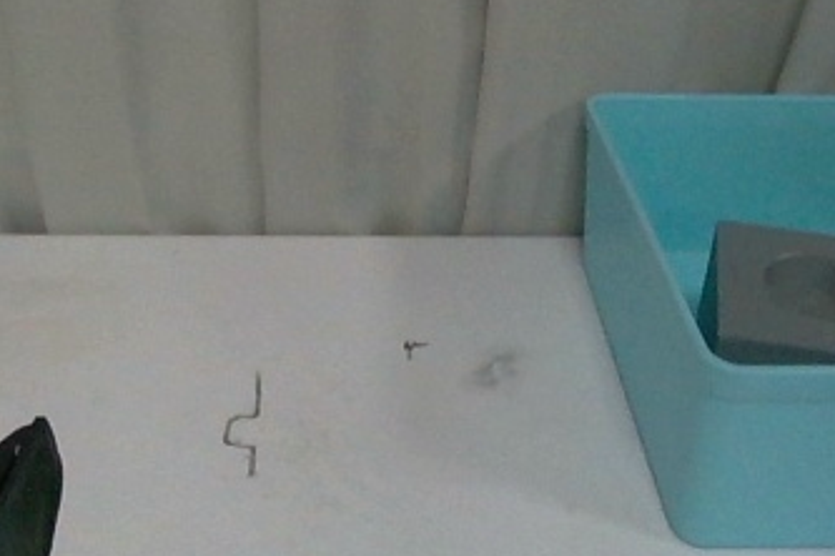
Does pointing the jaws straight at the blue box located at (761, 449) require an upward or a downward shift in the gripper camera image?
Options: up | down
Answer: down
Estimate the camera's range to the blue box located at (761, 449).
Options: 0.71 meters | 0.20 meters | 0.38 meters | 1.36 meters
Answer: 0.38 meters
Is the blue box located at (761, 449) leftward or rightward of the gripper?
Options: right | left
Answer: right
